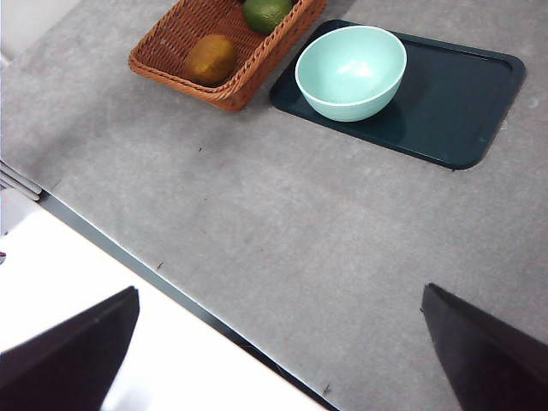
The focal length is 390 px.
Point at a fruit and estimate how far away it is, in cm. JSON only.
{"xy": [210, 62], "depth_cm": 49.9}
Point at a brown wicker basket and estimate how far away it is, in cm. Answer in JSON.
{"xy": [157, 59], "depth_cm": 55.1}
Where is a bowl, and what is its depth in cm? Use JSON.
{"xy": [348, 72], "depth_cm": 47.9}
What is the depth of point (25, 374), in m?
0.076
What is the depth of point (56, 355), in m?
0.084
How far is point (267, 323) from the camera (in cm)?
36.8
